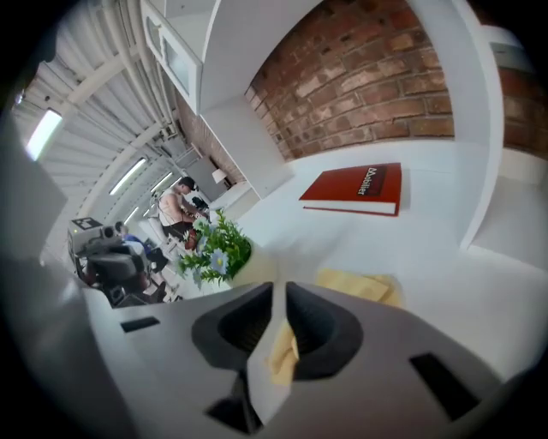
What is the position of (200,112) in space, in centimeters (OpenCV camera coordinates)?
(-33.8, -46.4, 42.9)

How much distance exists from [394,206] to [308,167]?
43.9cm

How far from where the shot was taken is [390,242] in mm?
181

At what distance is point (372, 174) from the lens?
280 mm

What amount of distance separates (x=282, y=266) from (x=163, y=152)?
444.8 cm

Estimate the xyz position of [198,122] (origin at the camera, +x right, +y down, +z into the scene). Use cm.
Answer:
(-109.3, -132.3, 138.5)

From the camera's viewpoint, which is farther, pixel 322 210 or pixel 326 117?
pixel 326 117

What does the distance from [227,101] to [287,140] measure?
0.37 meters

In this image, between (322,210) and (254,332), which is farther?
(322,210)

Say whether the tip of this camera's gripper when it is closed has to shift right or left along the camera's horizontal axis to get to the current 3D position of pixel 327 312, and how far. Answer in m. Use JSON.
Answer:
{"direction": "right", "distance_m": 0.033}

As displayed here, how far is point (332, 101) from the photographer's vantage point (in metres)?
0.34

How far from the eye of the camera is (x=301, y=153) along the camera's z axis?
0.66 m

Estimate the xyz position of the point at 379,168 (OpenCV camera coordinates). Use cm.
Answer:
(27.0, -13.1, 27.9)

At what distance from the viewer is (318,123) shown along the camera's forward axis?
1.491 feet

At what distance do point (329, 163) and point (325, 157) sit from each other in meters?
0.03

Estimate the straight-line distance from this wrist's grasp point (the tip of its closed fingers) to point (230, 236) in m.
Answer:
0.13

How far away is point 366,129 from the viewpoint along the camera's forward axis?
34.0 cm

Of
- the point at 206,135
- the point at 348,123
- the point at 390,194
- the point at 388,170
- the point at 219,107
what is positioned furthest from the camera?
the point at 206,135

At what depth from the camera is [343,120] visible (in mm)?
373

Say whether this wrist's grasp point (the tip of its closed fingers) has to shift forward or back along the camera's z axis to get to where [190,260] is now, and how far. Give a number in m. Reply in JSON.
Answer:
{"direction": "forward", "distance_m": 0.063}

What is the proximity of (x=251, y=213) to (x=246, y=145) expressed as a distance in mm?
332

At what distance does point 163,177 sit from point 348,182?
5311mm

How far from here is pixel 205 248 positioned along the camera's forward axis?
188 mm

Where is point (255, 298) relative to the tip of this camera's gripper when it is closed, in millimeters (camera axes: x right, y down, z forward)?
(-8, 1, -28)

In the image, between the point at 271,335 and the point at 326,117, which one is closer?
the point at 271,335

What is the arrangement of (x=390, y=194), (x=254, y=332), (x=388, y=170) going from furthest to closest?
(x=388, y=170) → (x=390, y=194) → (x=254, y=332)

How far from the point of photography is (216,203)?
1.68m
